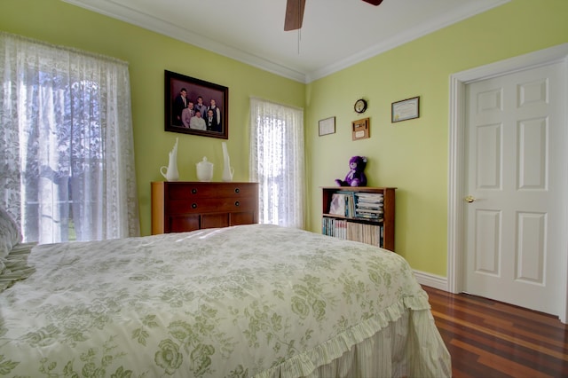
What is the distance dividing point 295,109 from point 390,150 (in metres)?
1.53

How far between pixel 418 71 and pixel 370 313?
2.68 meters

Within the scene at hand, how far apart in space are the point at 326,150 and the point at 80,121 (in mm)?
2785

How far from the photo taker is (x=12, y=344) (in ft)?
1.75

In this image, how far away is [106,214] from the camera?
2.30 metres

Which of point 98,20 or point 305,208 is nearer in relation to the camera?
point 98,20

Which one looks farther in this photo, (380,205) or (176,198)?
(380,205)

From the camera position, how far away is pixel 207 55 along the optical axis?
3027 mm

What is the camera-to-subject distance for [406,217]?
2.91 meters

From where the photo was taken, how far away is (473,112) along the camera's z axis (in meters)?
2.48

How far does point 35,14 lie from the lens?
2.08 m

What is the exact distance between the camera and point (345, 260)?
3.72 feet

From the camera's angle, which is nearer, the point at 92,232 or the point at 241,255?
the point at 241,255

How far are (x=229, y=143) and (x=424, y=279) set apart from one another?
8.75 feet

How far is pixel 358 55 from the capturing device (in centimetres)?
329

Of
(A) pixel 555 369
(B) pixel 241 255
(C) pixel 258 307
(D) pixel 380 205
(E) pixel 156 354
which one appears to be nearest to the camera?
(E) pixel 156 354

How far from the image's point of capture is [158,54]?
268 cm

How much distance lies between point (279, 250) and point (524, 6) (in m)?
2.82

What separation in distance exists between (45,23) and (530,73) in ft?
13.1

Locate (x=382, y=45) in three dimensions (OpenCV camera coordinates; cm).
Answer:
(115, -166, 304)

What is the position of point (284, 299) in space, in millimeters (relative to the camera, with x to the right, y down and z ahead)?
(1, 355, 842)

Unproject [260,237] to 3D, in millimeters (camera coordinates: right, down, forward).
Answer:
(-140, 287, 1557)

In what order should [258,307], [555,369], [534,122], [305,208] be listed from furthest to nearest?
1. [305,208]
2. [534,122]
3. [555,369]
4. [258,307]
